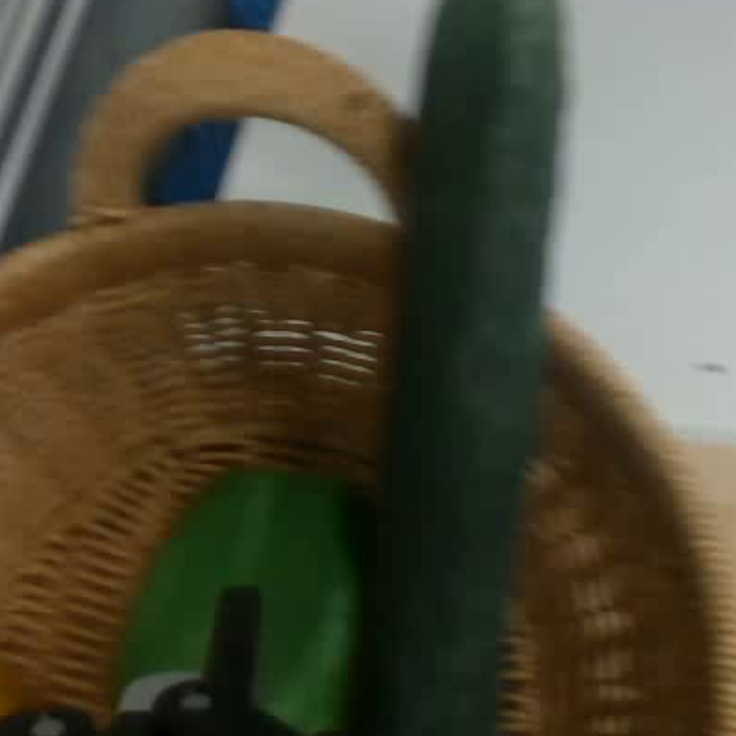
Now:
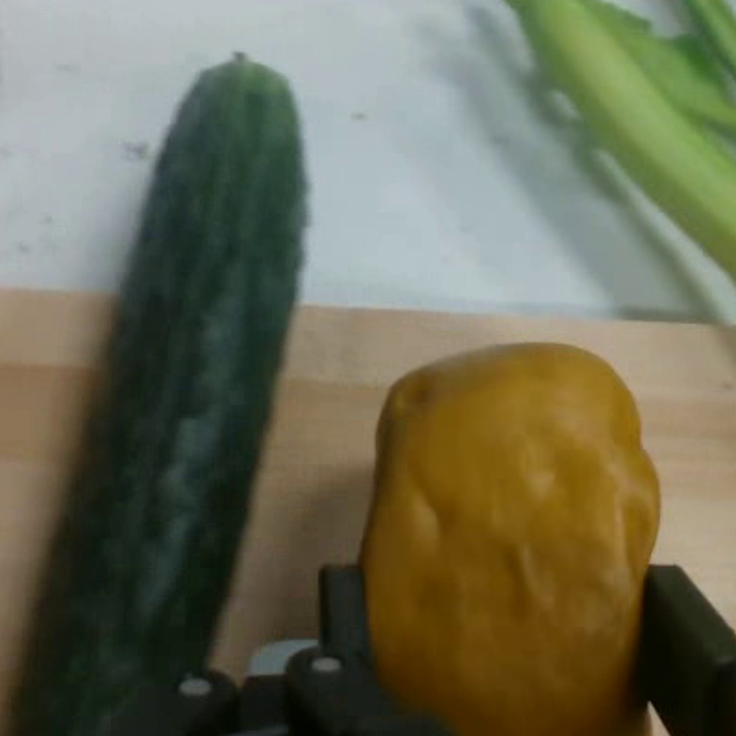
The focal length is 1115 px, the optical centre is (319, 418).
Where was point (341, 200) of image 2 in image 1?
out of view
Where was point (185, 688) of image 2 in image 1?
on the gripper
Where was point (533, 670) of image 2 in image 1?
out of view
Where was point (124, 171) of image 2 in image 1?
out of view
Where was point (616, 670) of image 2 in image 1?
out of view
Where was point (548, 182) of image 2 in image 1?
out of view
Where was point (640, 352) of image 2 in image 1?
out of view
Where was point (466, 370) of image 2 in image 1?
out of view
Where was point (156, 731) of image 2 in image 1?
on the gripper
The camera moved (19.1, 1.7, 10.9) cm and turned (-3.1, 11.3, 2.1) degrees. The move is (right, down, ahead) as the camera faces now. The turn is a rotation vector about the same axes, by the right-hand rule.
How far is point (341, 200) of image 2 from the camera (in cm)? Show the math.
Match in image 1: out of view, so can't triangulate
Depth by eye ~ 30.1 cm
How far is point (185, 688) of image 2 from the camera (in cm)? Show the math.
Match in image 1: it moves with the camera, so can't triangulate
Depth by eye ~ 13.4 cm
